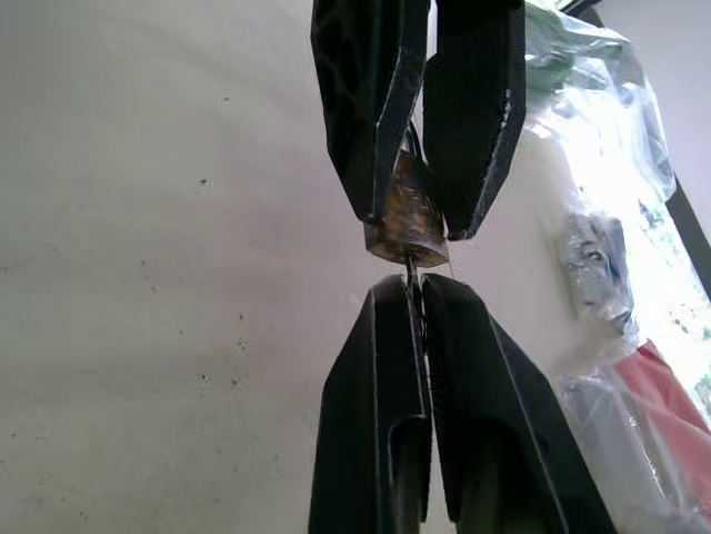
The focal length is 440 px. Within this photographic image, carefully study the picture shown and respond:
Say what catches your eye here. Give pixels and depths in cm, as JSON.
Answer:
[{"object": "key", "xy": [411, 270], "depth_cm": 9.6}]

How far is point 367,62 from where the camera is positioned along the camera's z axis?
7.8 centimetres

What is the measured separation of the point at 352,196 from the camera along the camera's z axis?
9.1cm

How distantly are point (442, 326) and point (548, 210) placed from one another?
17.05 inches

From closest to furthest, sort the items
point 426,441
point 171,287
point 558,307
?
point 426,441
point 171,287
point 558,307

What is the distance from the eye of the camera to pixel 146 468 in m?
0.131

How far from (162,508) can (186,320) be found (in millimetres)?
61

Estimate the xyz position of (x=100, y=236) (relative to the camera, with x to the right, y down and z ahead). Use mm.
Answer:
(-86, -10, 148)

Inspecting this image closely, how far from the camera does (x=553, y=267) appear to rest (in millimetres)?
409

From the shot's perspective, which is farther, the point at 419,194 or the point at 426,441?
the point at 419,194

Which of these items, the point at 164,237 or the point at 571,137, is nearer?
the point at 164,237

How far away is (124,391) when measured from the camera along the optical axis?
13.5 cm

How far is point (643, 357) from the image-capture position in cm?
37.6

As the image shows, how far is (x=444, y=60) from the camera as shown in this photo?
108 millimetres

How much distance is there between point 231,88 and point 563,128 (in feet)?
1.401

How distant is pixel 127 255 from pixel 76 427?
2.28 inches

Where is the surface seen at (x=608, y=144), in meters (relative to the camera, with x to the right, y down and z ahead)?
(0.308, -0.147, 0.518)

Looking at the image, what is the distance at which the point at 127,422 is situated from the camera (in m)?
0.133
